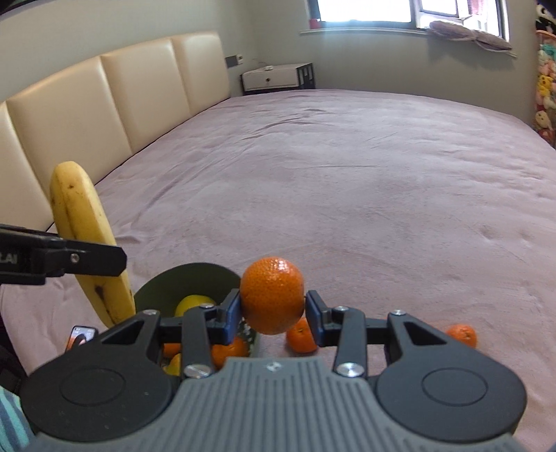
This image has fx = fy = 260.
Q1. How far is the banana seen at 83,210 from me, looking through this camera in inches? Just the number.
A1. 5.0

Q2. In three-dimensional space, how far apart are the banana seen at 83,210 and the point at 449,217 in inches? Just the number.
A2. 21.5

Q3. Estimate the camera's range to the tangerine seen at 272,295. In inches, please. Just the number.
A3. 4.9

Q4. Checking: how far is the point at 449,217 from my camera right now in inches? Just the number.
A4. 16.7

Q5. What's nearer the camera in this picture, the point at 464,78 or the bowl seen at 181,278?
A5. bowl seen at 181,278

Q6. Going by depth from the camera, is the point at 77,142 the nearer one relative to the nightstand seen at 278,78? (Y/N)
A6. Y

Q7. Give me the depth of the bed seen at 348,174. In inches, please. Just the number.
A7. 23.7

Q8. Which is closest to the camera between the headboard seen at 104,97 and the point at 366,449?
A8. point at 366,449

